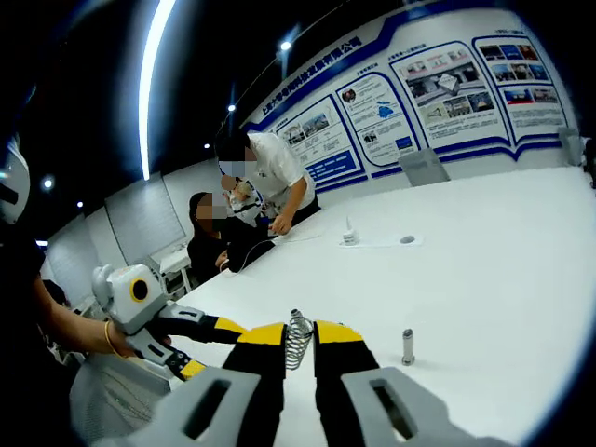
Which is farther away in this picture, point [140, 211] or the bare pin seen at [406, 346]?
I think point [140, 211].

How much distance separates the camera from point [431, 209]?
It's 0.55 meters away.

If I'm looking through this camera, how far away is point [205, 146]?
Somewhere near 3.85 meters.

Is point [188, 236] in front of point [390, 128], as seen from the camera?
no

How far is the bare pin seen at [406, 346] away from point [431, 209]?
roughly 0.54 meters

